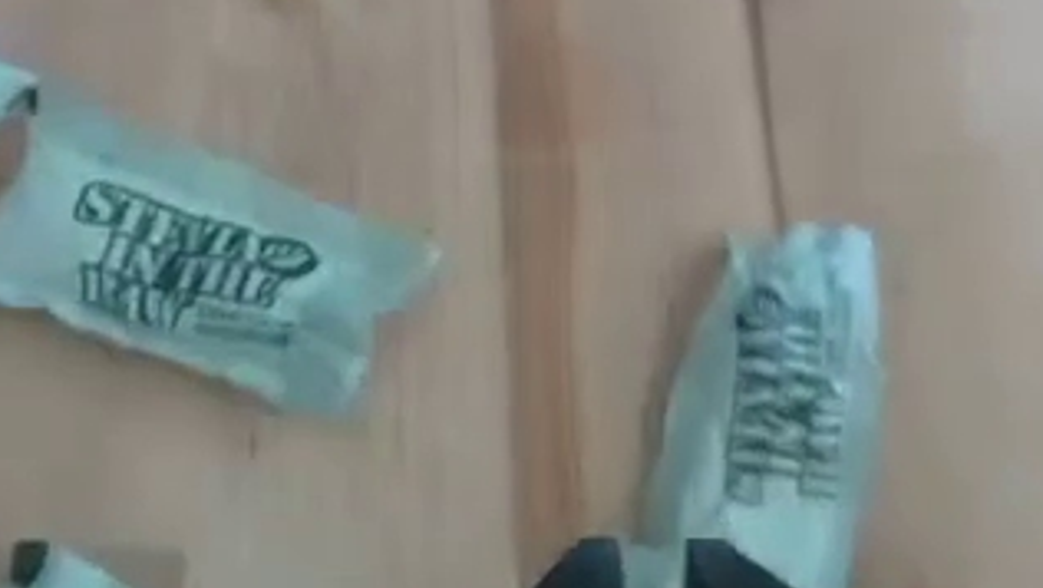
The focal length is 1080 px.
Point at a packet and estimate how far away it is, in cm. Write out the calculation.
Location: (140, 239)
Endpoints: (11, 190), (372, 336)
Size in pixels = √((372 − 11)² + (336 − 190)²) = 389 px
Physical size ≈ 5.3 cm
Distance from the camera = focal length × physical size ÷ size in pixels = 1080 × 5.3 ÷ 389 = 14.7 cm
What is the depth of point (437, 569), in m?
0.145
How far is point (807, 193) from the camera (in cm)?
17.3
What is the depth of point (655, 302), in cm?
16.2
